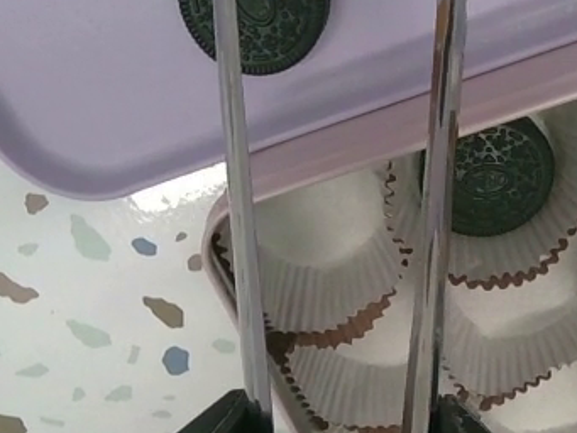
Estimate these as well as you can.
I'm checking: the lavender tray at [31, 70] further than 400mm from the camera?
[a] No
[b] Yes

[a]

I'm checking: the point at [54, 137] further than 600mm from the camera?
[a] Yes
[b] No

[b]

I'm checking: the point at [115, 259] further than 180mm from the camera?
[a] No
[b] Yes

[b]

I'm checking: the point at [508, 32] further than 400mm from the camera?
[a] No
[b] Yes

[a]

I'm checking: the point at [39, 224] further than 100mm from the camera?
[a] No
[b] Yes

[b]

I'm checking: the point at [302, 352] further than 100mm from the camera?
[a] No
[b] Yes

[b]

